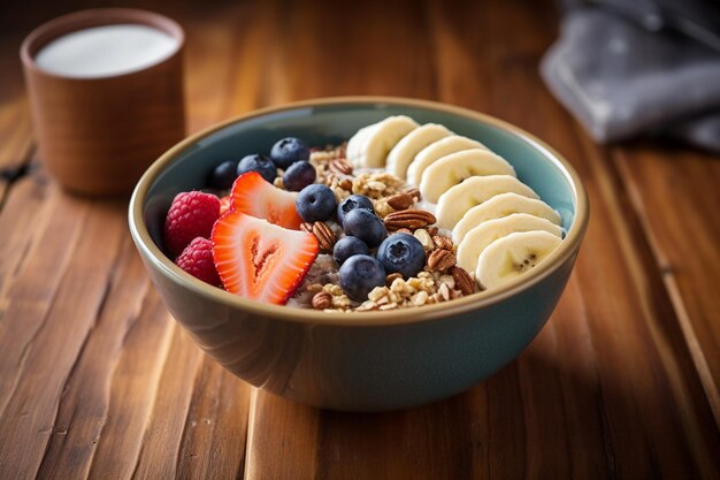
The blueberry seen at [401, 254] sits 16.9 in from the camera.
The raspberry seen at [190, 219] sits 17.7 in from the camera.
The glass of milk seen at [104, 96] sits 21.5 in from the camera.
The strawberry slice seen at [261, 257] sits 17.0 in from the camera.
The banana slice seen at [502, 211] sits 17.7 in from the camera.
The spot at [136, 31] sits 23.6 in from the camera.
